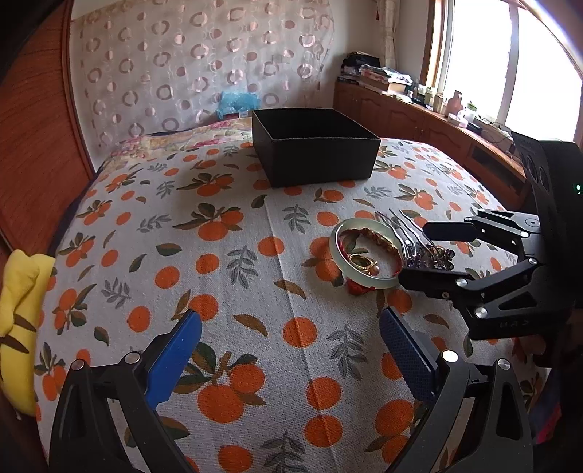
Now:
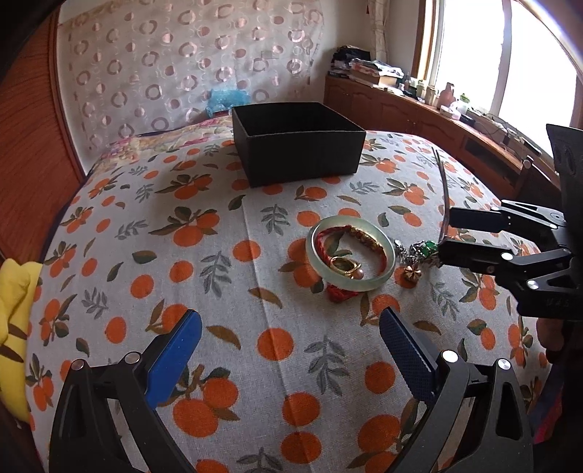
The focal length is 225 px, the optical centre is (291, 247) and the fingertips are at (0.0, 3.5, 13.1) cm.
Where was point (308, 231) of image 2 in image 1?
[330, 232]
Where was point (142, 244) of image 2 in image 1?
[166, 237]
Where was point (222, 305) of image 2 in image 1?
[249, 296]
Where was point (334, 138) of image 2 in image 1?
[351, 144]
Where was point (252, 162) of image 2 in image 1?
[275, 164]
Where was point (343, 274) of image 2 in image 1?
[361, 270]
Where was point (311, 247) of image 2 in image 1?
[332, 244]
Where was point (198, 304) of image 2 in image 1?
[225, 295]
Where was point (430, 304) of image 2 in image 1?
[439, 300]
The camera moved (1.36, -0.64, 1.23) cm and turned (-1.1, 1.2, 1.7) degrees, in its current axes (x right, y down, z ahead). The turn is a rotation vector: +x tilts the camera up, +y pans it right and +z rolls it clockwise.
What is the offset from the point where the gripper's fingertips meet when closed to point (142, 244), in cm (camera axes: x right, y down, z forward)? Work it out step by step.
Same point in image 1: (166, 237)
Lens distortion: too large to triangulate
Depth ≈ 16.7 cm
Right of the camera ≈ -13.2 cm
Down from the camera ≈ -0.3 cm
From the fingertips = (right, down, depth) − fingertips = (-13.2, -0.3, 16.7) − (0.0, 3.5, 13.1) = (-13.2, -3.8, 3.6) cm
Between the fingers? no
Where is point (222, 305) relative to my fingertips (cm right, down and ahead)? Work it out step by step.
Same point in image 1: (249, 296)
Lens distortion: too large to triangulate
Depth ≈ 13.8 cm
Right of the camera ≈ -4.5 cm
Down from the camera ≈ 3.8 cm
From the fingertips = (right, down, depth) − fingertips = (-4.5, 3.8, 13.8) − (0.0, 3.5, 13.1) = (-4.5, 0.3, 0.7) cm
Between the fingers? maybe
